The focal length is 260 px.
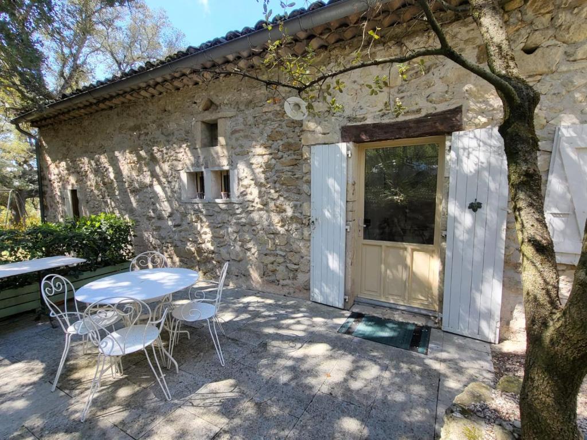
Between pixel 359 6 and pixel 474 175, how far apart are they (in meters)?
2.00

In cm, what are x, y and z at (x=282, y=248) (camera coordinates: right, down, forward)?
(-17, 42, 392)

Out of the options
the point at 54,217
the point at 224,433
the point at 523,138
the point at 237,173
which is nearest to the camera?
the point at 523,138

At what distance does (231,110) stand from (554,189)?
158 inches

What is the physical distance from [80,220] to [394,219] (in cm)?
511

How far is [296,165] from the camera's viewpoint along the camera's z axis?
3707mm

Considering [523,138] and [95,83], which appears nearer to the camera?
[523,138]

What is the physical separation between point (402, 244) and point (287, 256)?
1.58 meters

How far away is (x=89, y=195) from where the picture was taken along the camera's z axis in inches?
239

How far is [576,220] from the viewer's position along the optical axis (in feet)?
7.55

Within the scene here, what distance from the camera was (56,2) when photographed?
14.9 ft

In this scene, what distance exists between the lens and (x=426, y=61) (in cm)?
284

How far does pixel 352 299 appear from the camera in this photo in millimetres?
3545

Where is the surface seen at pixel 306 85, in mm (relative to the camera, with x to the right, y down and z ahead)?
(100, -997, 1962)

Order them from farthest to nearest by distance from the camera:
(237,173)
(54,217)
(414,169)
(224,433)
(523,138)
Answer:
(54,217)
(237,173)
(414,169)
(224,433)
(523,138)

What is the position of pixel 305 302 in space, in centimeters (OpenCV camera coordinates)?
(16, 116, 371)

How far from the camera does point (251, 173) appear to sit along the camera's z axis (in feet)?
13.3

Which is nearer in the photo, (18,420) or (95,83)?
(18,420)

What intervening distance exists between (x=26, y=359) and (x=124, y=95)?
426cm

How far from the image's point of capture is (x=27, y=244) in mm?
3623

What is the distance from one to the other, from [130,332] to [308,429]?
153cm

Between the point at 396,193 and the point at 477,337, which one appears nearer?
the point at 477,337

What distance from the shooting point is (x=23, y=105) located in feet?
19.0
